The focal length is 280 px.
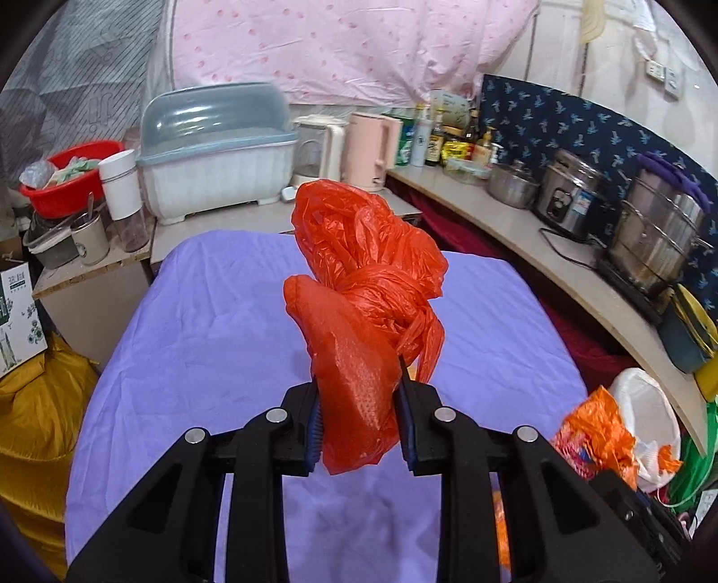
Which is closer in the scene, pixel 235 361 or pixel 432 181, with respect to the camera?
pixel 235 361

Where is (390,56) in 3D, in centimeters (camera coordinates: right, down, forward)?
(10.5, -81.7, 70.0)

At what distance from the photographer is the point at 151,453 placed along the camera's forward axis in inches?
6.82

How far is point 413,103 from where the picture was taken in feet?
3.08

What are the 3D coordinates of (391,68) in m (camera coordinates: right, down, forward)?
(0.111, -0.790, 0.742)

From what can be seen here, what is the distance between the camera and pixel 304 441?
0.07 metres

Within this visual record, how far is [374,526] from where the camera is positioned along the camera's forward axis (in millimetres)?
172

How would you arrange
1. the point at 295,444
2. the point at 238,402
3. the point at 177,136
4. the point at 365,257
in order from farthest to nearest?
the point at 177,136 → the point at 238,402 → the point at 365,257 → the point at 295,444

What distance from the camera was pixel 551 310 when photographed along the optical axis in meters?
0.58

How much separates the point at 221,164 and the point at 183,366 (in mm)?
448

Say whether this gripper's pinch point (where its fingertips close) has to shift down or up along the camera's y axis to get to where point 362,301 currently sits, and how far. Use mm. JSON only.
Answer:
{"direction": "up", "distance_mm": 30}

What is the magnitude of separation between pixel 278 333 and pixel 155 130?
531mm

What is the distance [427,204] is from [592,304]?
0.55 metres

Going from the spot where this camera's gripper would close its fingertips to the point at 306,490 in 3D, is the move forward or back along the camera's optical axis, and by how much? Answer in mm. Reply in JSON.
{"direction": "forward", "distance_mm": 59}

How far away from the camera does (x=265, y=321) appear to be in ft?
1.08

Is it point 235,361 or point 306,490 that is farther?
point 235,361

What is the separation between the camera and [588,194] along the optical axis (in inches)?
23.37

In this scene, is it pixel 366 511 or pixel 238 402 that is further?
pixel 238 402

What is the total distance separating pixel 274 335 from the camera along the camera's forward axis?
0.32m

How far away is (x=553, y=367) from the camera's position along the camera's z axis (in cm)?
34.1

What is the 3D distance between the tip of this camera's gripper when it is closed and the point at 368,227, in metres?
0.07

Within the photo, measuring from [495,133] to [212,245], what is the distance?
4.160 ft

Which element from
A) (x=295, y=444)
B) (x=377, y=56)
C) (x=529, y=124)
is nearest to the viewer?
(x=295, y=444)

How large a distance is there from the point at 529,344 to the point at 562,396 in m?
0.10

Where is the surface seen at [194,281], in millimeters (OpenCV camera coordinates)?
(-248, -15, 360)

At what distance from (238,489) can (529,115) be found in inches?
53.11

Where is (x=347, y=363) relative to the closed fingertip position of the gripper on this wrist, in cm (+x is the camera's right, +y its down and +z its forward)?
(-0.4, -1.1, -4.0)
